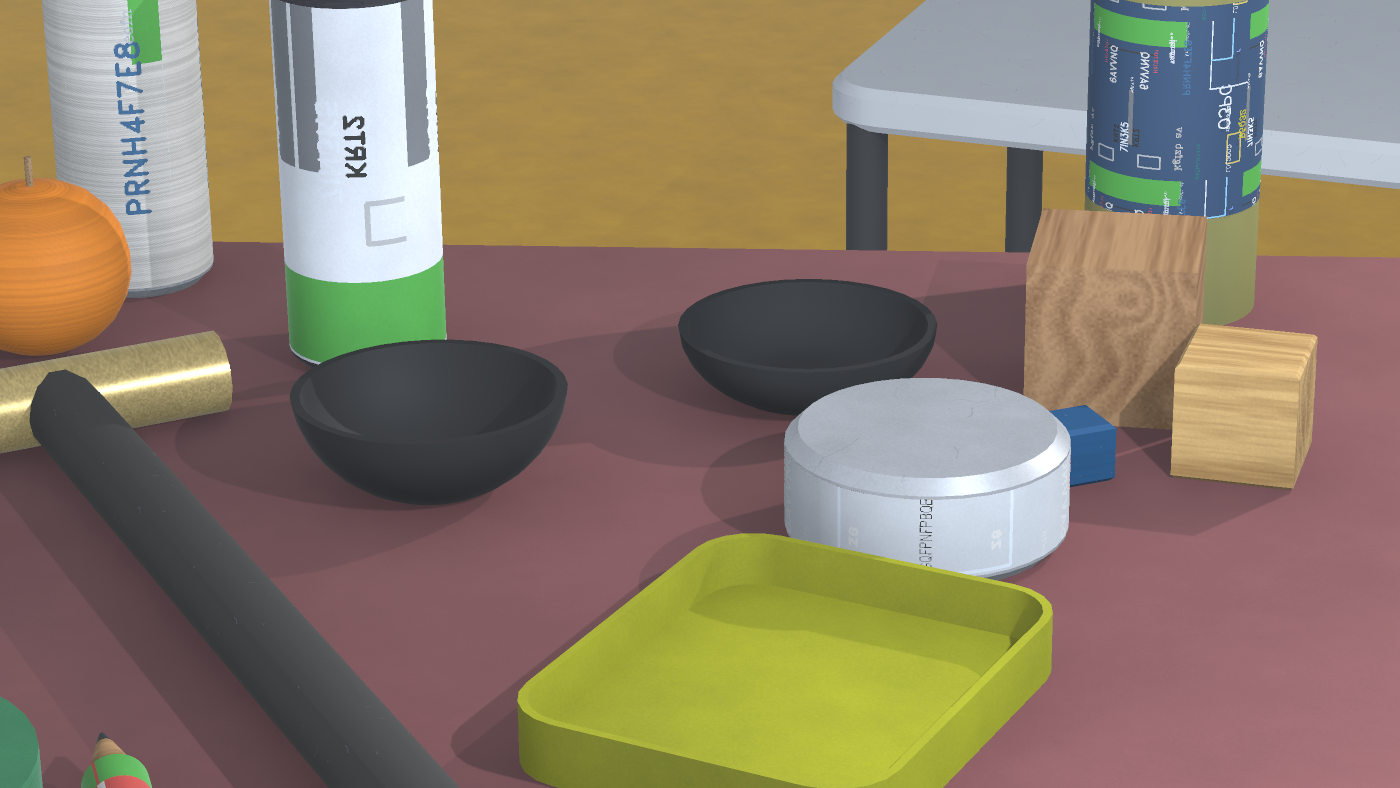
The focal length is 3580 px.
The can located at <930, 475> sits 103 centimetres from the camera.
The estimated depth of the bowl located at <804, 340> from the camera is 120 centimetres.
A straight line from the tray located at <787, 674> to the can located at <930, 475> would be 8 centimetres long.
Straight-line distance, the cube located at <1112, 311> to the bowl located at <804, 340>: 12 centimetres.
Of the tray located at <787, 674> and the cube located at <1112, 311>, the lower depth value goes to the tray.
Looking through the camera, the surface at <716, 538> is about 103 centimetres away.
